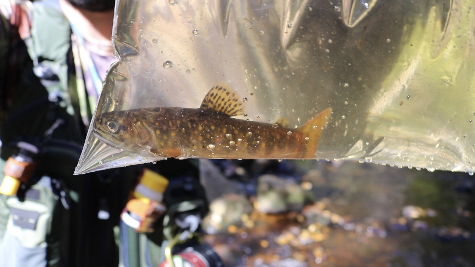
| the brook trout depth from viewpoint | 37.9 cm |
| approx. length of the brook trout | 16.6 cm |
